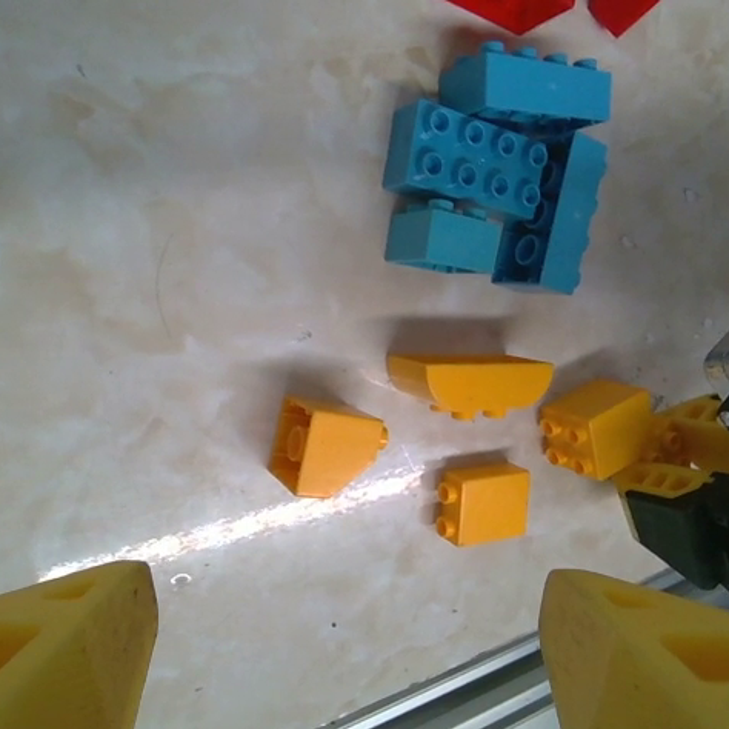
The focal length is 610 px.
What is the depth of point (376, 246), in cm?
24.6
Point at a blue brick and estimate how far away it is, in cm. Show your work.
Location: (449, 154)
Edges: (456, 199), (475, 120)
Size in the image = sqrt((475 - 456)^2 + (199 - 120)^2) = 81 px
Physical size ≈ 3.1 cm
Depth = focal length * physical size / size in the image = 610 * 3.1 / 81 = 23.3 cm
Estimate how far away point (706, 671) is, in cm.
7.1
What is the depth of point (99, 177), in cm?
19.9
